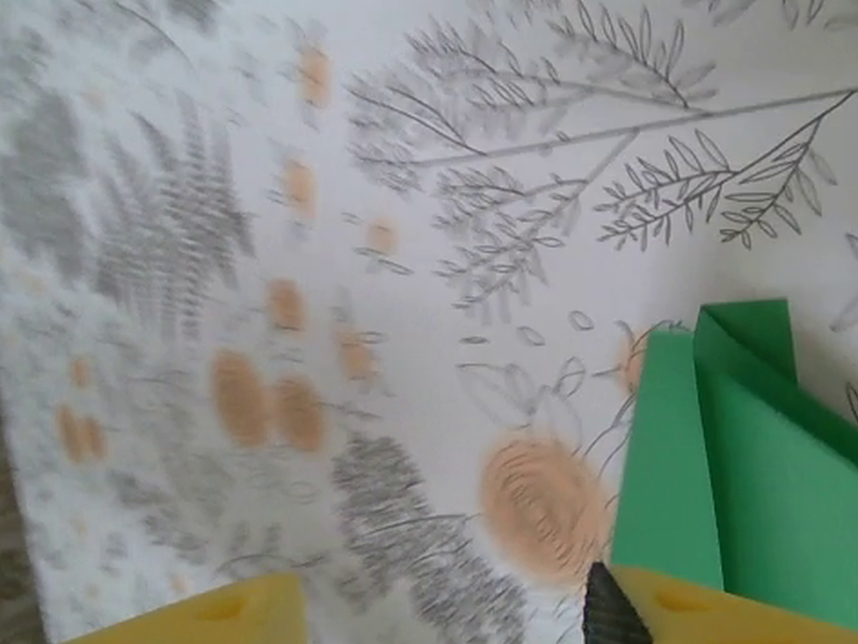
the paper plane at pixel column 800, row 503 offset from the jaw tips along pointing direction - 30 millimetres
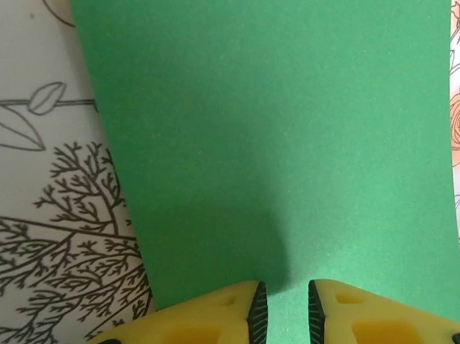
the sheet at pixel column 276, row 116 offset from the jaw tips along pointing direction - 8 millimetres
